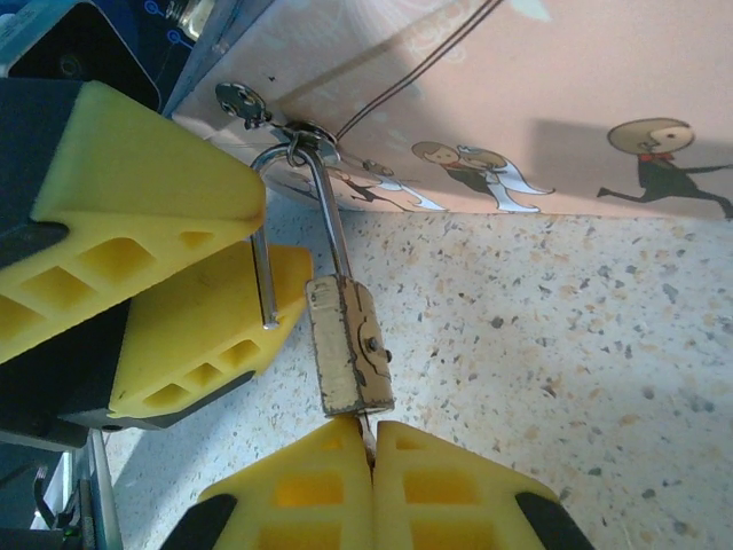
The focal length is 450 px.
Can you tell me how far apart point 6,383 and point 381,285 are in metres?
0.115

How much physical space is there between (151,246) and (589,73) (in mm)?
78

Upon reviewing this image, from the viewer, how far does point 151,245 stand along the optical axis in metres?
0.082

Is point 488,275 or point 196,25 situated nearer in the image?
point 488,275

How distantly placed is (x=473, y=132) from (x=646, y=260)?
0.155 feet

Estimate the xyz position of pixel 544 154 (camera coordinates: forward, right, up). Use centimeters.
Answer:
(9.1, 3.6, 2.6)

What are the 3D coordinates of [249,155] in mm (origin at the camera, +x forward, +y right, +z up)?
(153, -41, 43)

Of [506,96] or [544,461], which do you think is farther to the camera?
[544,461]

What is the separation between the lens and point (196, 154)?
0.291 feet

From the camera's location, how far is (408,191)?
0.484 ft

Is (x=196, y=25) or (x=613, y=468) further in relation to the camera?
(x=196, y=25)

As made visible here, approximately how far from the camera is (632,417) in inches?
3.46

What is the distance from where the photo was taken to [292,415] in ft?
0.609

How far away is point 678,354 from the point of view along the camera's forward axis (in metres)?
0.086

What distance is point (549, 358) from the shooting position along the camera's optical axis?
10.7cm

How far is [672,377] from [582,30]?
0.066 meters

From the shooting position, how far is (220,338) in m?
0.116
